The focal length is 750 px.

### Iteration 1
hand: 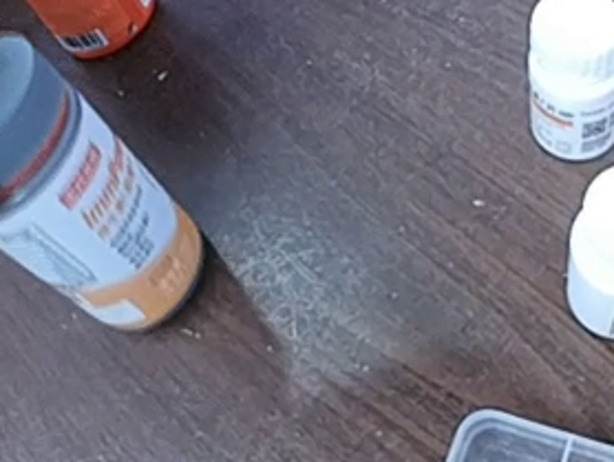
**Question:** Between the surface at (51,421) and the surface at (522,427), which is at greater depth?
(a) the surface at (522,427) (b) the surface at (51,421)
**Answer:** (b)

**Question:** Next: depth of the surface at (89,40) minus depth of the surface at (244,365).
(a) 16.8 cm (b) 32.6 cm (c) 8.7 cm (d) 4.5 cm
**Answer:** (c)

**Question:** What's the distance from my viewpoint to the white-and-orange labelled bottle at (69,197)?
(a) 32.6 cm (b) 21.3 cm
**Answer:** (b)

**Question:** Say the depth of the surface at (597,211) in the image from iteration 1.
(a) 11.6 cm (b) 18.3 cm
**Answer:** (b)

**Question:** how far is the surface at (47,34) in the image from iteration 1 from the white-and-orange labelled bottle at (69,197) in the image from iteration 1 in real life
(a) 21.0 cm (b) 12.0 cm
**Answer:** (a)


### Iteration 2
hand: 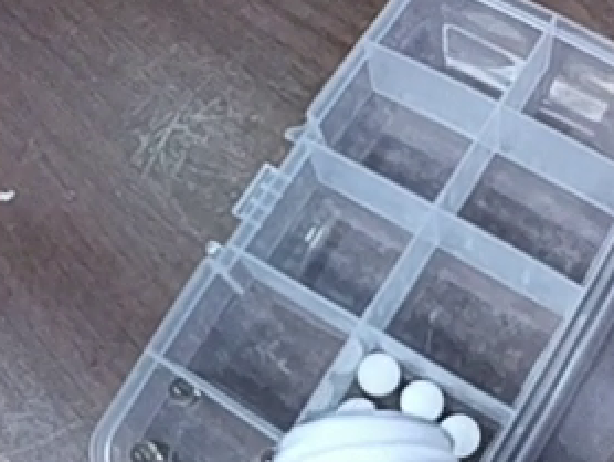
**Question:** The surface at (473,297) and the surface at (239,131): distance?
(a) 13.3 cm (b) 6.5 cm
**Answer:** (b)

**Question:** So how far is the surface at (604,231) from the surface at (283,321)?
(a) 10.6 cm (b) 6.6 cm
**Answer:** (b)

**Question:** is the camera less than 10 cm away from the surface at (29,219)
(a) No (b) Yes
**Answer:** (a)

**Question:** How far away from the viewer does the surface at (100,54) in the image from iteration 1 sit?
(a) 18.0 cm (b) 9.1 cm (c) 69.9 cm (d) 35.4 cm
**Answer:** (d)

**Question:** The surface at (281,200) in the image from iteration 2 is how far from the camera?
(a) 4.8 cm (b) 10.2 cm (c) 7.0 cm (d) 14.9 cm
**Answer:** (d)

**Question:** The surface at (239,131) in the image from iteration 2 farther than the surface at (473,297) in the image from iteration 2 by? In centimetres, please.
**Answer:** 2.4 cm.

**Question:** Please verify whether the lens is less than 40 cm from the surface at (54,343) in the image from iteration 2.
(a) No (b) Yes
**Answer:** (b)

